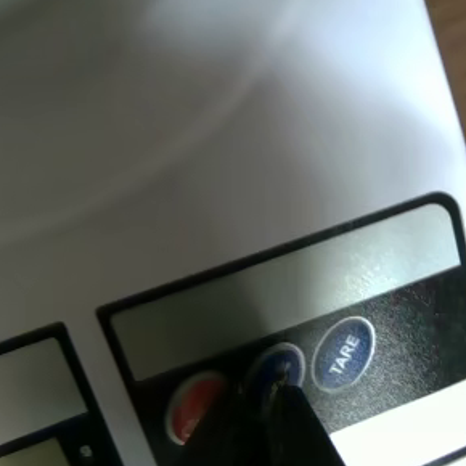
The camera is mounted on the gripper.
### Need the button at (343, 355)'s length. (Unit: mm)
15 mm

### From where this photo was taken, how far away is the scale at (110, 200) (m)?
0.087 m

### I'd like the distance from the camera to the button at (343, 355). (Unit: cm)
9.8 cm

